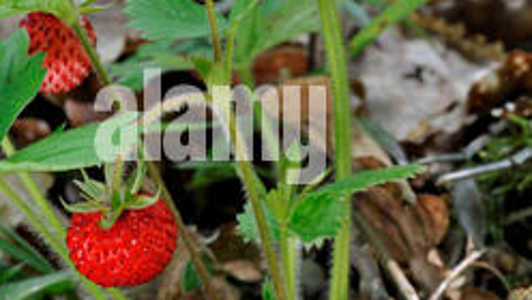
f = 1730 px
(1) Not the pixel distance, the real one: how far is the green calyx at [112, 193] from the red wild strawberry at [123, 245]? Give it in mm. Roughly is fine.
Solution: 7 mm
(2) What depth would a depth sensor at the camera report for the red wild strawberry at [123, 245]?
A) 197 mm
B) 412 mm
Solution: A
